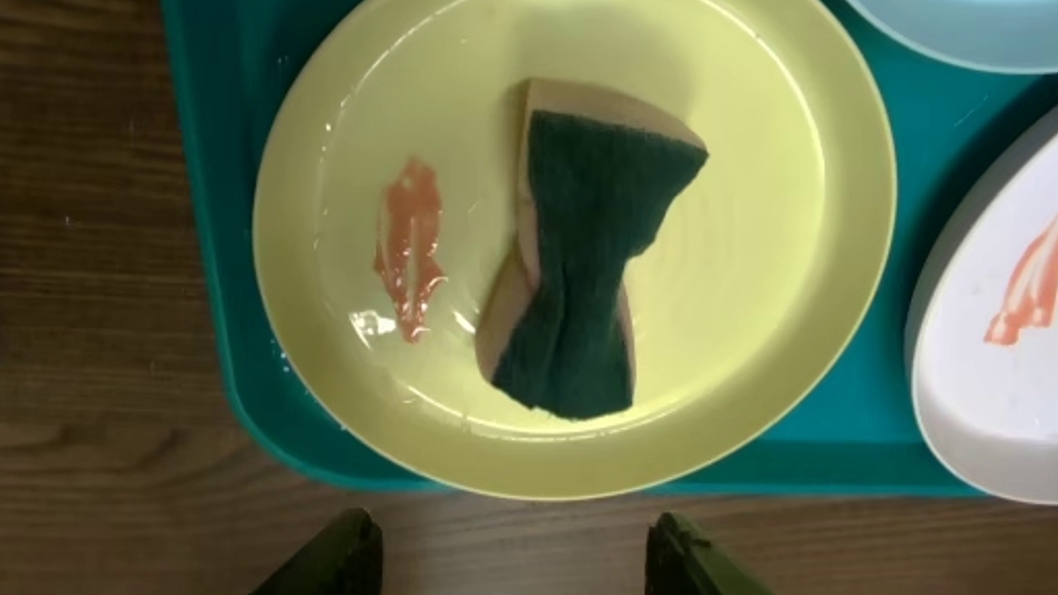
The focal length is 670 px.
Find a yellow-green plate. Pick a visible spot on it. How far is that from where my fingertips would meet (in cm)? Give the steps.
Where the fingertips would meet: pixel (508, 543), depth ~ 9.5 cm
Yellow-green plate: pixel (759, 201), depth ~ 21.0 cm
Forward = object depth - fingertip depth = 21.0 - 9.5 = 11.5 cm
Right of the fingertips ~ 7.7 cm
Down from the fingertips ~ -6.7 cm
Distance = sqrt(forward**2 + right**2 + down**2) = sqrt(11.5**2 + 7.7**2 + (-6.7)**2) = 15.4 cm
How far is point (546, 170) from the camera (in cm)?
17.3
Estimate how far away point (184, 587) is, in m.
0.293
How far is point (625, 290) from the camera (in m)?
0.220
